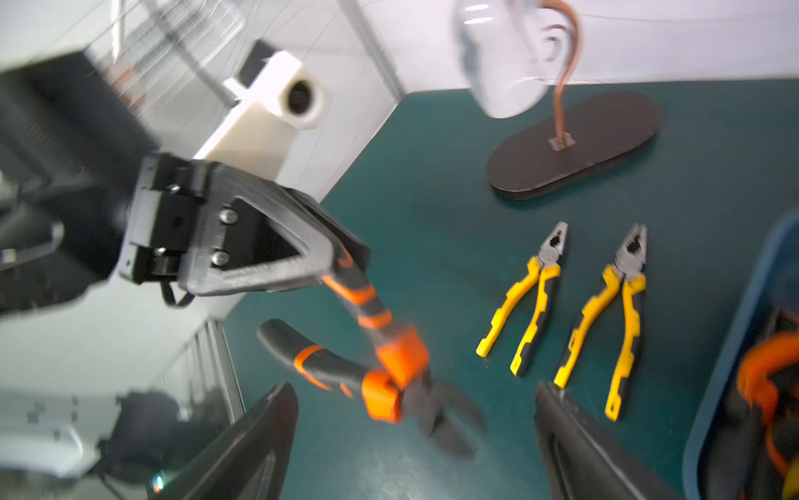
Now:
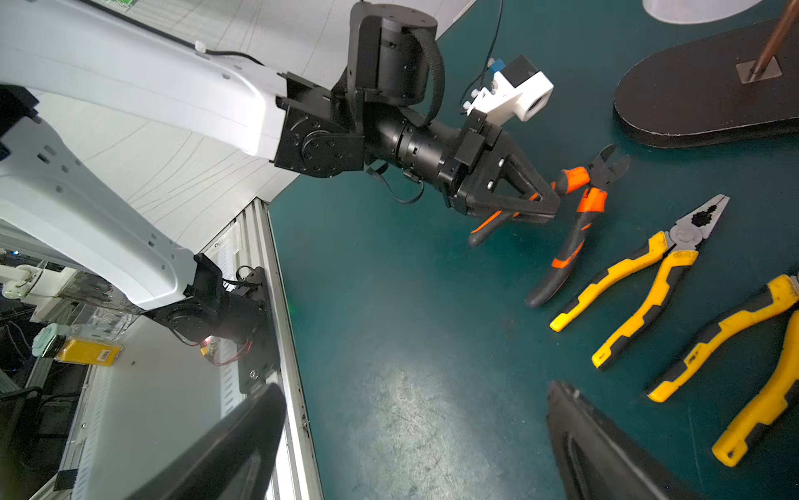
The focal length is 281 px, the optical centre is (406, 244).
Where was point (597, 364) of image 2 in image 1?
[514, 372]
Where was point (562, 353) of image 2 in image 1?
[493, 375]
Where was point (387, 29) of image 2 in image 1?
moved
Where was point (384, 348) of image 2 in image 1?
[347, 425]
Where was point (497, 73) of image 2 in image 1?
moved
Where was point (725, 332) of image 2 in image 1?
[587, 317]
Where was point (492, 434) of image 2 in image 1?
[451, 472]
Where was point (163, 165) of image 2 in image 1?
[108, 308]
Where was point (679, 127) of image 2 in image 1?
[526, 185]
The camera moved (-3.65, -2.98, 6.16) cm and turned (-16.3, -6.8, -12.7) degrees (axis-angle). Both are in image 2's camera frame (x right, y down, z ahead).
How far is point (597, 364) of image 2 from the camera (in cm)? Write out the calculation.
Same point in image 1: (514, 372)
Lens distortion: small, but non-square pixels can throw off triangulation
Depth by eye ≈ 23.8 cm
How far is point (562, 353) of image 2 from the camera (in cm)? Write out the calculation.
Same point in image 1: (493, 375)
Lens distortion: small, but non-square pixels can throw off triangulation
Depth by eye ≈ 25.7 cm
